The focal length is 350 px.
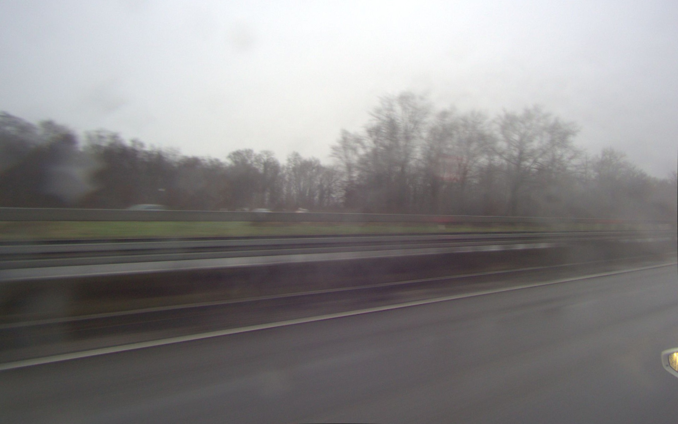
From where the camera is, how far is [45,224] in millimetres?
5106

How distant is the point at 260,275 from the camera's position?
6739 mm

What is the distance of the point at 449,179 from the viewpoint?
973 centimetres

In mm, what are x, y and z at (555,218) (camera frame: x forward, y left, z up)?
(12689, -7806, -148)

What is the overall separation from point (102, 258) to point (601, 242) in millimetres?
17342

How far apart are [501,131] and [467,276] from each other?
12.5ft

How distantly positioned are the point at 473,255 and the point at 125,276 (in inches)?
315

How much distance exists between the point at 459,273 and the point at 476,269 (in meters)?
0.70

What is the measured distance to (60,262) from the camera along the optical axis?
5068mm

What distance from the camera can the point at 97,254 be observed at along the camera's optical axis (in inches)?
210

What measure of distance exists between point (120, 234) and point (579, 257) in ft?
41.1

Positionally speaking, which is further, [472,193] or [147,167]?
[472,193]

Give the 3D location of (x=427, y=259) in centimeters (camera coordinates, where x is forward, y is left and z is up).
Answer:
(941, -234, -116)

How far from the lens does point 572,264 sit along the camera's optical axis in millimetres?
10593

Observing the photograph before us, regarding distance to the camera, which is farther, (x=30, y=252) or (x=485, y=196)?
(x=485, y=196)

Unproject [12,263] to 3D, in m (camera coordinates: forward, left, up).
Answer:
(4.77, 4.51, -0.65)

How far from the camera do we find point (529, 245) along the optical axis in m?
11.9

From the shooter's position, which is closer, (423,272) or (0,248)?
(0,248)

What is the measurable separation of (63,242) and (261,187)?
10.9 feet

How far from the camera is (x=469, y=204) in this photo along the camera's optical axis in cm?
960

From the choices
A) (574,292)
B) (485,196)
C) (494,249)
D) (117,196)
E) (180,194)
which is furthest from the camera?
(494,249)

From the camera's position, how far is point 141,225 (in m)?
5.74

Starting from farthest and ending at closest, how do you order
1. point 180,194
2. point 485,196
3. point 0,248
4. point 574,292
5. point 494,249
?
point 494,249
point 485,196
point 574,292
point 180,194
point 0,248
